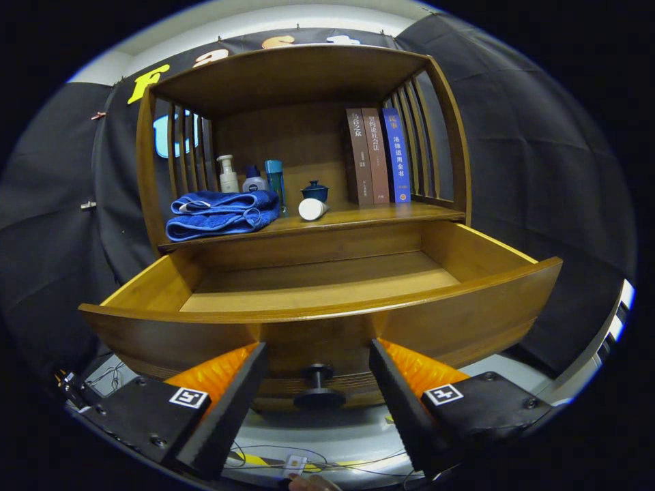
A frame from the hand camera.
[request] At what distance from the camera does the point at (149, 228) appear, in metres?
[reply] around 0.285 metres
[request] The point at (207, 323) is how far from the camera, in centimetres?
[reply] around 11.9 centimetres
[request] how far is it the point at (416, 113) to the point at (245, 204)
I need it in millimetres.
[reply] around 446 millimetres
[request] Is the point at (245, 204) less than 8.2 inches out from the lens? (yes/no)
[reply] no
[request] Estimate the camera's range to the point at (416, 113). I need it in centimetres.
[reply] around 40.2 centimetres
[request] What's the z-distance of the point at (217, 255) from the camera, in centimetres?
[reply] around 42.5 centimetres
